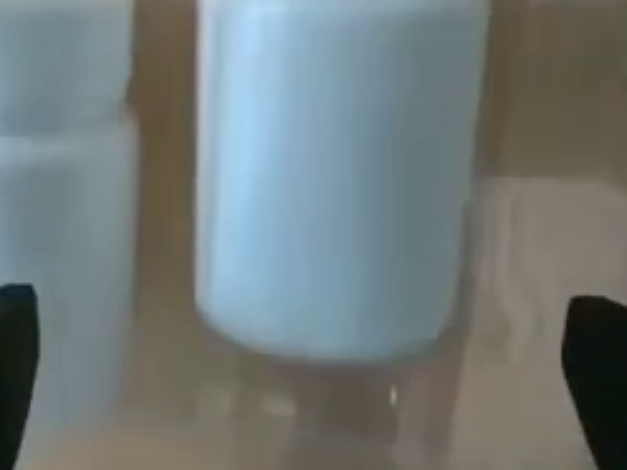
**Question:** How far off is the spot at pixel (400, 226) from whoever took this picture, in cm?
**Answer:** It's about 11.2 cm away.

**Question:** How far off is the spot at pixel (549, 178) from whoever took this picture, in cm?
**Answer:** It's about 15.0 cm away.

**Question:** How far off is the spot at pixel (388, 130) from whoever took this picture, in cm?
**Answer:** It's about 10.4 cm away.

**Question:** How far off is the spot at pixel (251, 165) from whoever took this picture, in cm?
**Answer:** It's about 10.6 cm away.

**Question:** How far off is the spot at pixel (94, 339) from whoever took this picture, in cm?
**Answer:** It's about 13.1 cm away.

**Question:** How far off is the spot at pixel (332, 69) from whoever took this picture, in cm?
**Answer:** It's about 10.0 cm away.

